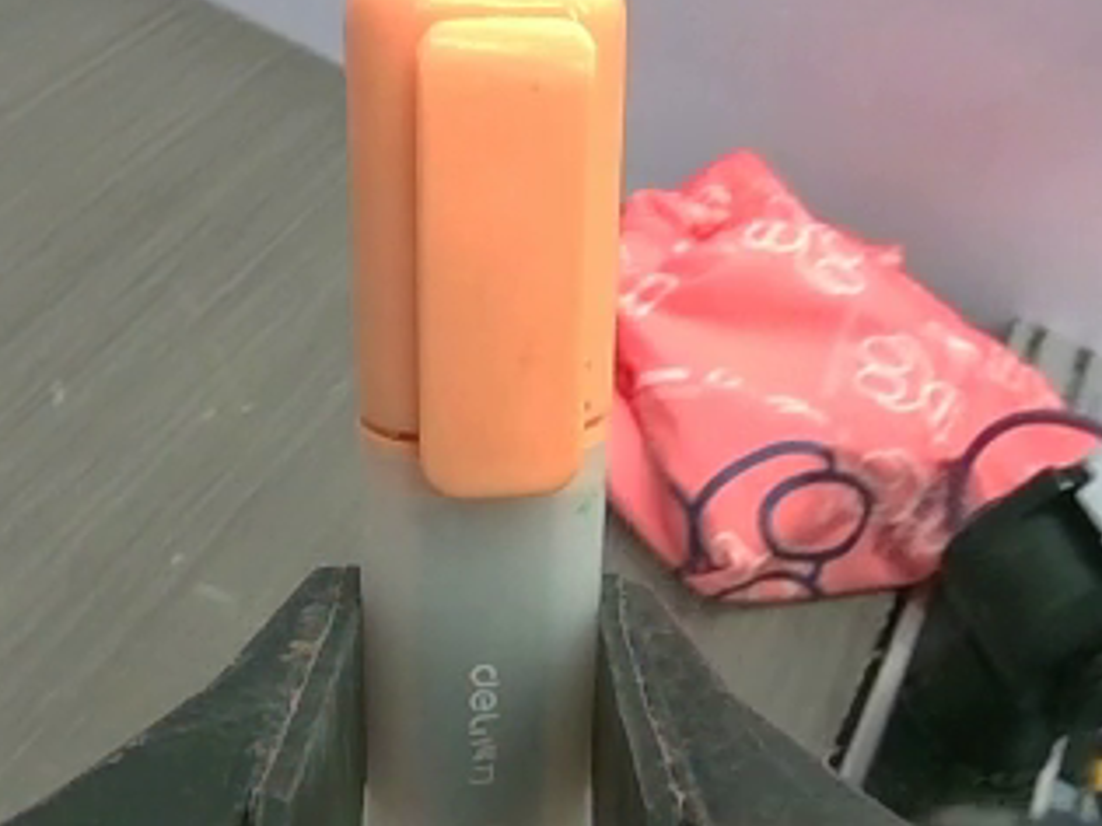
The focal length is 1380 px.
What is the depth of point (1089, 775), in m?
0.617
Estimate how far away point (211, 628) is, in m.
0.590
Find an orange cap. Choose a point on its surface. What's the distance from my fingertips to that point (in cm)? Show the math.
Where the fingertips would meet: at (466, 603), depth ≈ 14.9 cm
Orange cap: at (481, 54), depth ≈ 10.8 cm
Ahead = object depth - fingertip depth = 10.8 - 14.9 = -4.1 cm
Right of the fingertips ≈ 0.2 cm
Down from the fingertips ≈ -4.8 cm
Straight-line distance = sqrt(ahead^2 + right^2 + down^2) = sqrt((-4.1)^2 + 0.2^2 + (-4.8)^2) = 6.3 cm
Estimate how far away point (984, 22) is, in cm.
73.0
